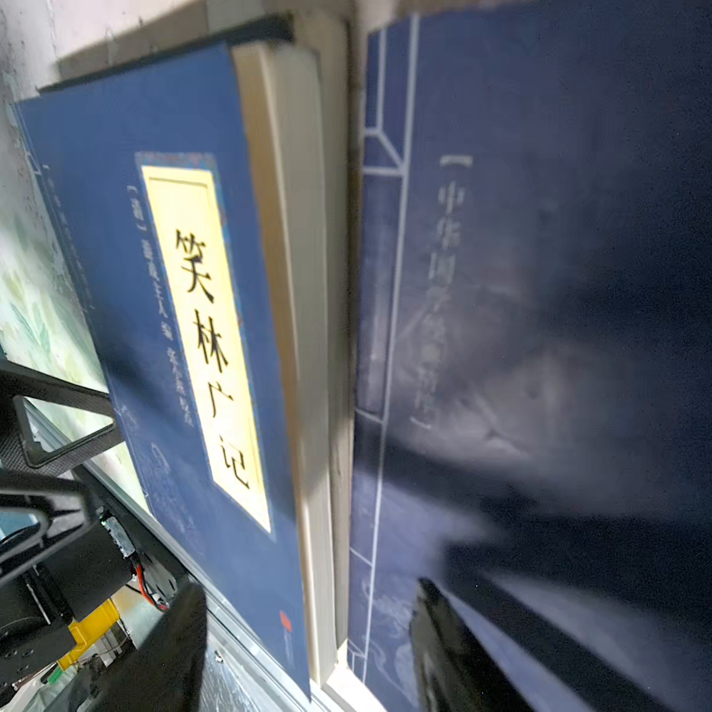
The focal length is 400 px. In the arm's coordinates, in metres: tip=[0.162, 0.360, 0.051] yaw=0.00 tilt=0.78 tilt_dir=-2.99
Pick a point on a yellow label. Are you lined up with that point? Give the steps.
Yellow label: pixel (180, 188)
Spot straight below the gripper: (367, 524)
Offset right in the image ~ -0.042 m
Offset up in the image ~ 0.078 m
Image right, in the arm's axes = (cos(yaw), sin(yaw)) = (cos(0.00), sin(0.00)) = (1.000, 0.000)
Image up, in the arm's axes = (-sin(yaw), cos(yaw)) = (0.000, 1.000)
Move = offset right * image right + offset up * image up = -0.042 * (1.000, 0.000) + 0.078 * (0.000, 1.000) = (-0.042, 0.078) m
Target = tip + move = (0.162, 0.360) + (-0.042, 0.078) = (0.120, 0.438) m
Distance to move = sqrt((-0.042)**2 + 0.078**2) = 0.089 m
Lined up (within 0.02 m)? 0.089 >= 0.02, so no
